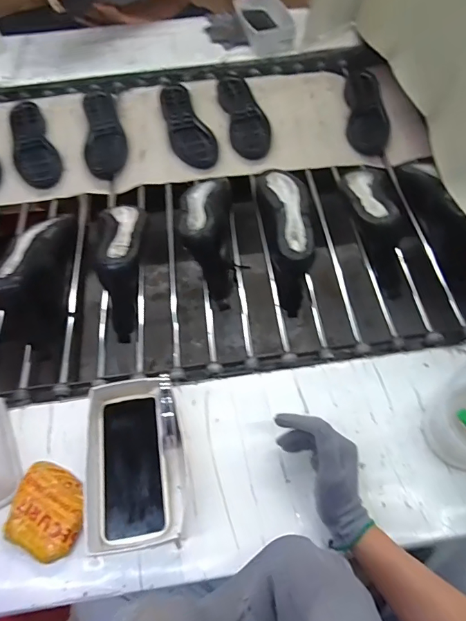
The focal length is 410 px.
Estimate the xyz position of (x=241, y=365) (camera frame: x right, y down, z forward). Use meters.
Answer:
(0.013, 0.083, 0.615)

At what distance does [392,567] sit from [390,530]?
2.88 inches

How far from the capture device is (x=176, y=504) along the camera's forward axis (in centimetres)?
48.6

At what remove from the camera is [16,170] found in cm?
85.8

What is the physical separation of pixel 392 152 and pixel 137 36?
2.409 feet

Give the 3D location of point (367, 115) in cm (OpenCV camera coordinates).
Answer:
(30.4, -44.2, 91.8)

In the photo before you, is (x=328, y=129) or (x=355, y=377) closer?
(x=355, y=377)

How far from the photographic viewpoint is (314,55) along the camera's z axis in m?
1.059

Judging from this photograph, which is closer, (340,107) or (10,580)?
(10,580)

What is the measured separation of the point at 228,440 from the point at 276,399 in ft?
0.280

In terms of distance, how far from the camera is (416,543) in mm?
462

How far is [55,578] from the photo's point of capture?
1.496 ft

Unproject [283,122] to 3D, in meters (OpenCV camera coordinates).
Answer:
(0.114, -0.422, 0.910)

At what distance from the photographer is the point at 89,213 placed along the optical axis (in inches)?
31.62

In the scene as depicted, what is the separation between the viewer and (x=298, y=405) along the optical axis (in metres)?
0.549

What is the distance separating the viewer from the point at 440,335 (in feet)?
2.050

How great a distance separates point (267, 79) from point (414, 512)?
1.017 metres

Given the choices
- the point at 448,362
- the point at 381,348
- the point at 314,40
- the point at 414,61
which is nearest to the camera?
the point at 448,362

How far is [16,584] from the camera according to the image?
456 mm

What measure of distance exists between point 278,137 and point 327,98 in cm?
19.7

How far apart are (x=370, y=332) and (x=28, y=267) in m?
0.607

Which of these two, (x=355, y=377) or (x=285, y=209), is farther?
(x=285, y=209)

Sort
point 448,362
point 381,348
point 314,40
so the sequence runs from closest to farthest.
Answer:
point 448,362
point 381,348
point 314,40
